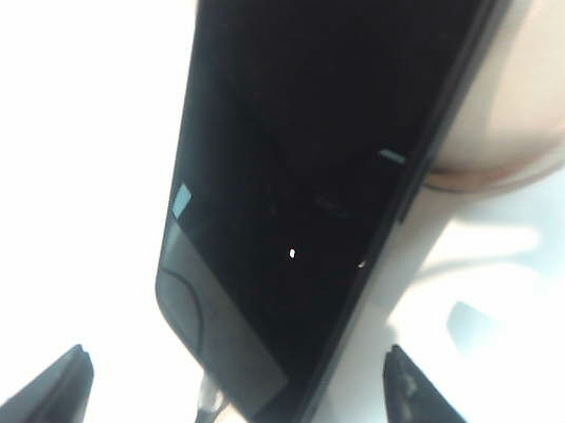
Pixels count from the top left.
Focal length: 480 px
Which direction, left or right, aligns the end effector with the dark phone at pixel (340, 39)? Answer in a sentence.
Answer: To line up with the dark phone at pixel (340, 39), the gripper must shift right.
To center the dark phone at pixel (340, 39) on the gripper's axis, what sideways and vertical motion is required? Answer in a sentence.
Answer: The sideways and vertical offset from the gripper's axis to the dark phone at pixel (340, 39) is 2.1 cm right and 5.1 cm up.
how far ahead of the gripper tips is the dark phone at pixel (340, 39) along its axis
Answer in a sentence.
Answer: Only counting the approach direction, the dark phone at pixel (340, 39) is forward of the fingertip plane by 4.7 cm.
